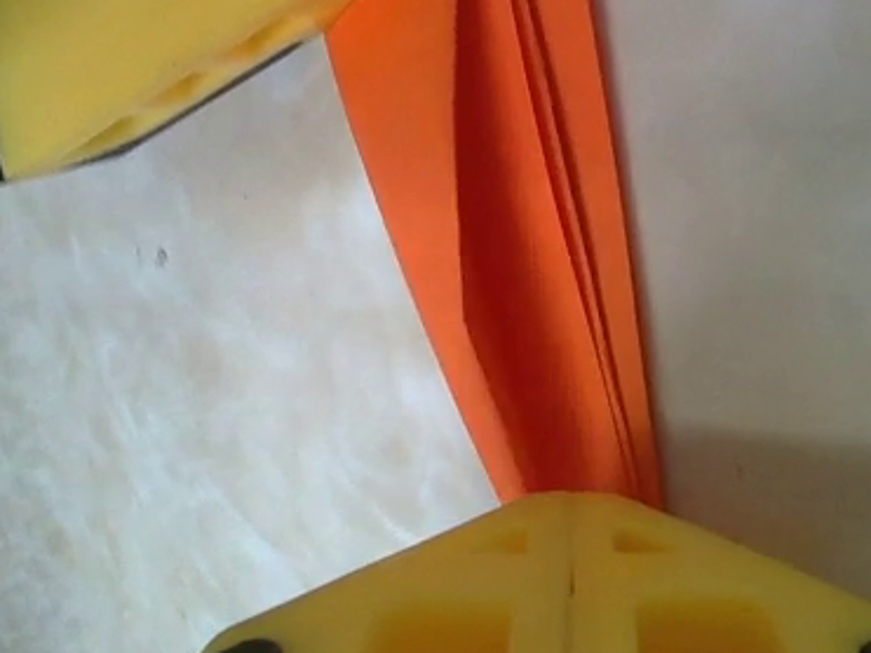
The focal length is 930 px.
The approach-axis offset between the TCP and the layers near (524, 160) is 0.02 m.
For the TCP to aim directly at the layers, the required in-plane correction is 0.01 m left and 0.03 m up.
